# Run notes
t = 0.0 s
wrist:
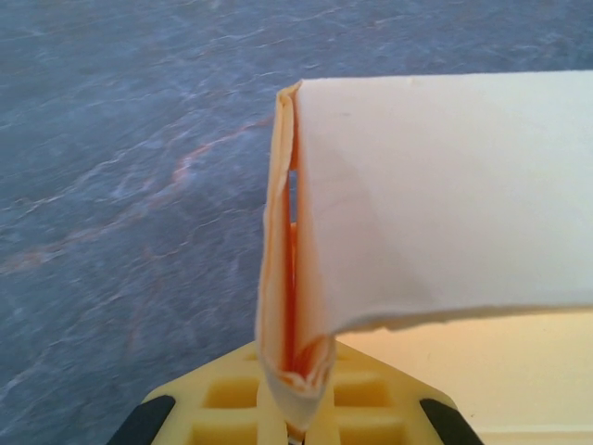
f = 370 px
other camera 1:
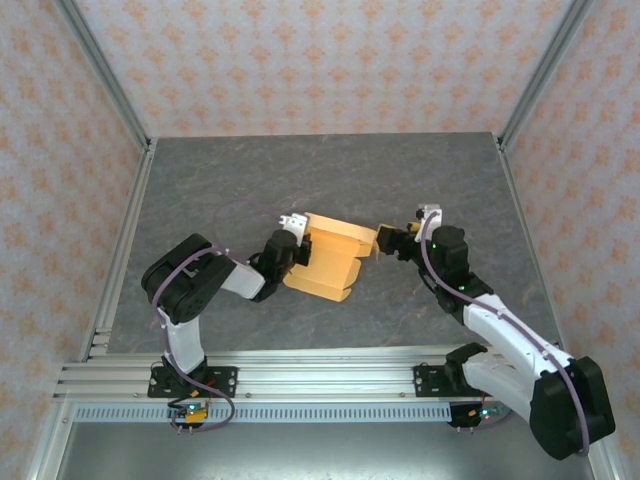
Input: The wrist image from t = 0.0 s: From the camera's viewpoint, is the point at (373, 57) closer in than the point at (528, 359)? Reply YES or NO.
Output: NO
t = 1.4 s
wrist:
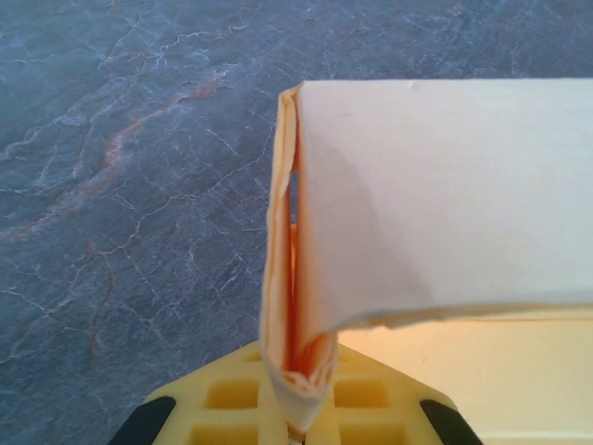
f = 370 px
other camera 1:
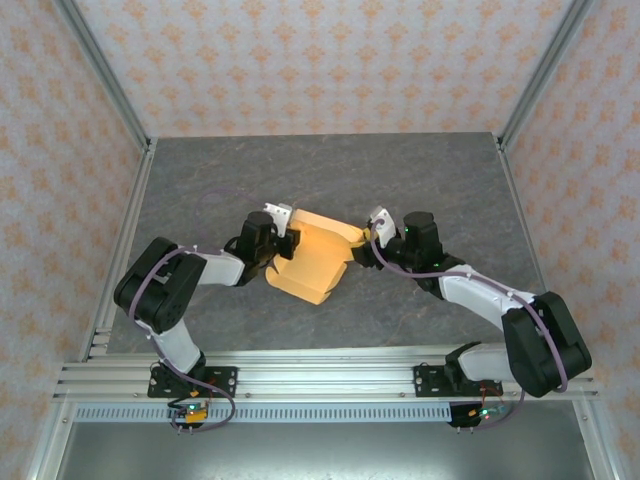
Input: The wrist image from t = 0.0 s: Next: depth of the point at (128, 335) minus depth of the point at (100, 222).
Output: -3.1 cm
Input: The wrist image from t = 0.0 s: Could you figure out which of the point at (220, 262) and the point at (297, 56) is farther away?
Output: the point at (297, 56)
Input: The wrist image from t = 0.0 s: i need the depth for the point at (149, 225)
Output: 16.3 cm
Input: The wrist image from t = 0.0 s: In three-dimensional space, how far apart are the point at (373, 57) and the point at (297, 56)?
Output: 5.6 cm
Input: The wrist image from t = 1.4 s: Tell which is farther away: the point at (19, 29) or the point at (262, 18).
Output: the point at (262, 18)
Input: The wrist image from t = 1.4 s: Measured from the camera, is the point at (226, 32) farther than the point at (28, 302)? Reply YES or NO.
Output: YES
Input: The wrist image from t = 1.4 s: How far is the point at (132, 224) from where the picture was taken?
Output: 15.2 cm
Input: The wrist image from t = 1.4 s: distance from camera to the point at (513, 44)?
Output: 30.9 cm
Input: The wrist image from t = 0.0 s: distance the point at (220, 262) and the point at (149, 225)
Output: 3.9 cm
